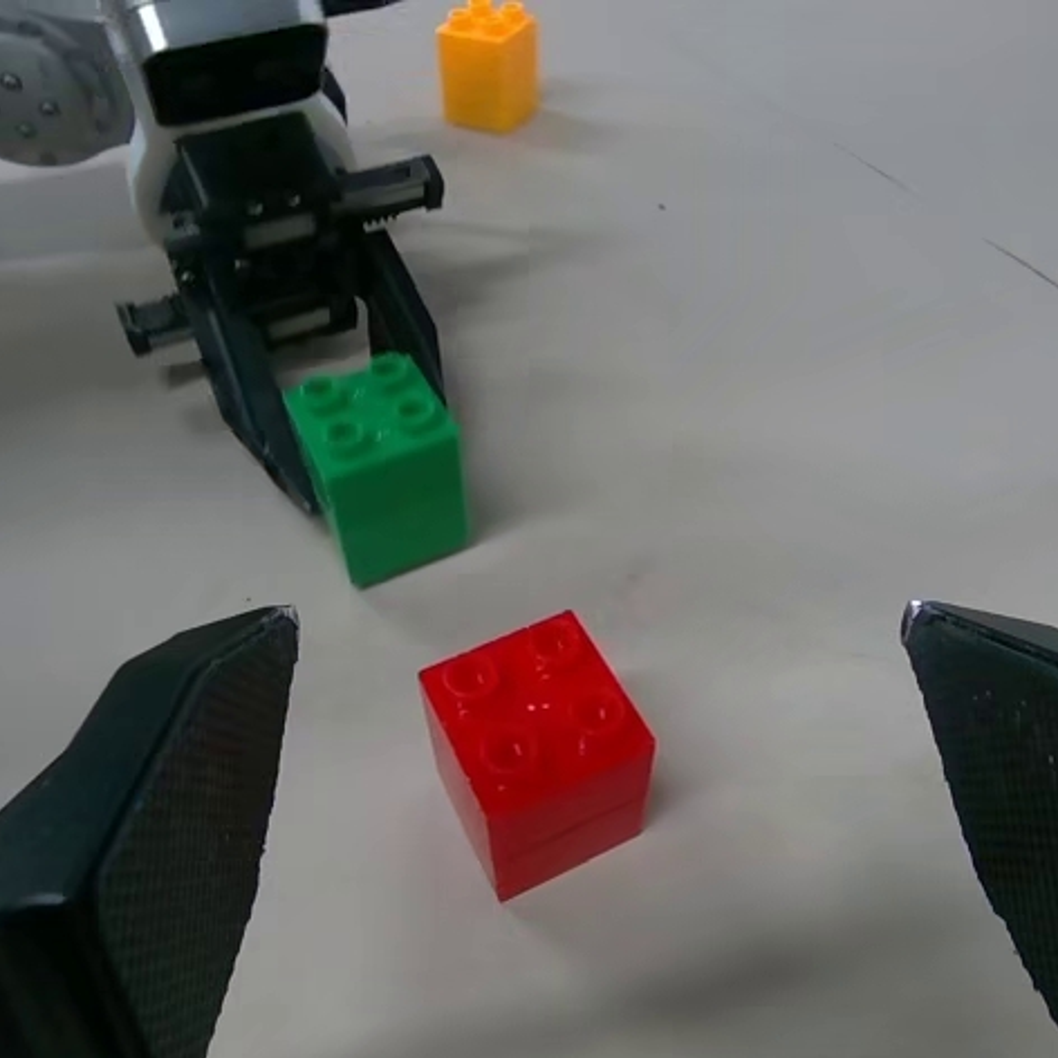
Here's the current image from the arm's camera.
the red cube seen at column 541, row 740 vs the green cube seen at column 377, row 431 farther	green cube
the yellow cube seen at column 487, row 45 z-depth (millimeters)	339
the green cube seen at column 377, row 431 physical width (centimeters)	3
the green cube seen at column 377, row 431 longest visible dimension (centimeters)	5
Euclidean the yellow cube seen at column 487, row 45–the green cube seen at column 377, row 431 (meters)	0.22
